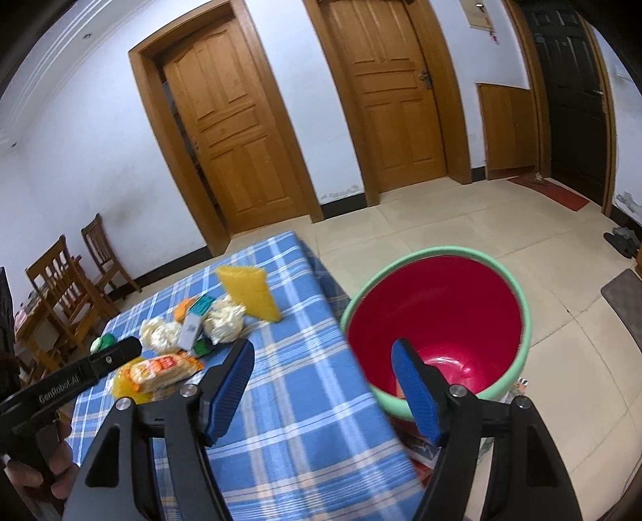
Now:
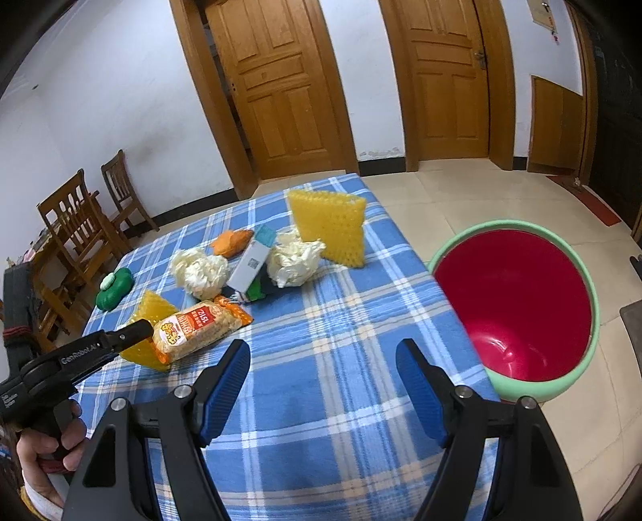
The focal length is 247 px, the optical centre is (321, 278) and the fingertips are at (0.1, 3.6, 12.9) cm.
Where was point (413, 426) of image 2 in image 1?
[305, 444]
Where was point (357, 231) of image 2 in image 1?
[266, 295]
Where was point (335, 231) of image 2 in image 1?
[251, 296]
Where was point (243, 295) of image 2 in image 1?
[194, 351]
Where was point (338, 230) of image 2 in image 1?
[253, 295]
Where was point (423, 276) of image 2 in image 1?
[327, 322]
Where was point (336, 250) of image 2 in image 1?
[258, 310]
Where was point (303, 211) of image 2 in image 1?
[226, 282]
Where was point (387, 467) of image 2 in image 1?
[287, 475]
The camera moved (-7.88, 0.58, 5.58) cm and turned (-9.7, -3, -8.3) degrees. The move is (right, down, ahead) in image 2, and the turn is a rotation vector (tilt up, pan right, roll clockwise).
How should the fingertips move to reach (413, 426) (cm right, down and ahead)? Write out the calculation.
In image 1: (305, 444)
Lens distortion: too large to triangulate
Depth ≈ 13.1 cm
Right of the camera ≈ 5.9 cm
Down from the camera ≈ 9.6 cm
From the fingertips = (right, down, depth) - fingertips = (5.9, 9.6, 13.1) - (0.1, 3.6, 12.9) = (5.8, 6.0, 0.2) cm
Is that point where the fingertips would close? no
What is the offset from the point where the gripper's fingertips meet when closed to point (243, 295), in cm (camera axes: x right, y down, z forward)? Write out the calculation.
In image 1: (194, 351)
Lens distortion: too large to triangulate
Depth ≈ 23.5 cm
Right of the camera ≈ -7.8 cm
Down from the camera ≈ 1.7 cm
From the fingertips = (right, down, depth) - fingertips = (-7.8, 1.7, 23.5) - (0.1, 3.6, 12.9) = (-7.9, -1.9, 10.6) cm
Is that point where the fingertips would close? no
